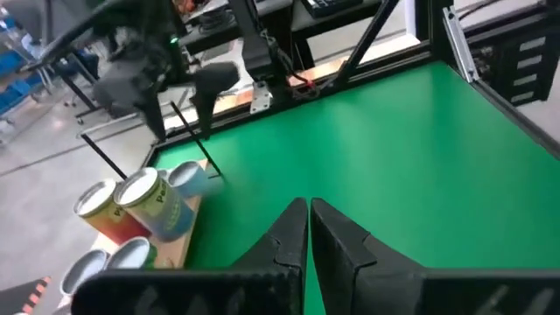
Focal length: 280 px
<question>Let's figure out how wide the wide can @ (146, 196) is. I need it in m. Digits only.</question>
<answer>0.061</answer>
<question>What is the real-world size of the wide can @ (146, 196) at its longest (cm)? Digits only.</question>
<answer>11.4</answer>
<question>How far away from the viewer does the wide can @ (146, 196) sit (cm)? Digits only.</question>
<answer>37.2</answer>
